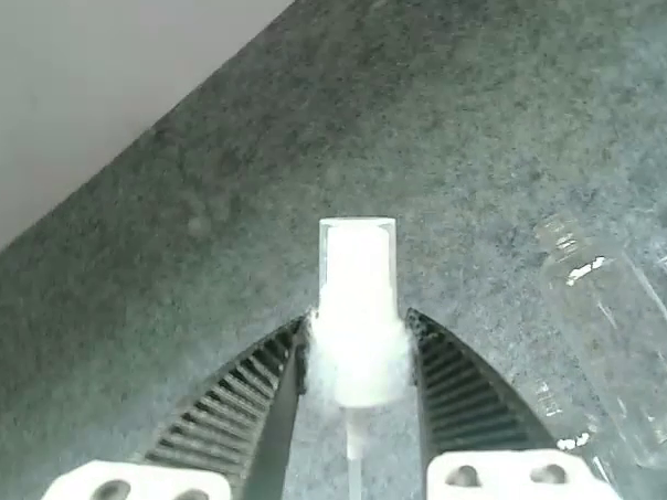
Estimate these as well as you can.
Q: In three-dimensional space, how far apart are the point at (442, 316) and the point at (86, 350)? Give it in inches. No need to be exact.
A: I'd say 9 in.
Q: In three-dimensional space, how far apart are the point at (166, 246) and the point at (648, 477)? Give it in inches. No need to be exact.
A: I'd say 11 in.
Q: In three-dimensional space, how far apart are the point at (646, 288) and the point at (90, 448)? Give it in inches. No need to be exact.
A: I'd say 13 in.
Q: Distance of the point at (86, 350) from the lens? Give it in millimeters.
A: I'd estimate 334 mm.
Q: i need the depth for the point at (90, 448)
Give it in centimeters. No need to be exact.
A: Its depth is about 32 cm.
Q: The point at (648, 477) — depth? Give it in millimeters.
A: 224 mm.
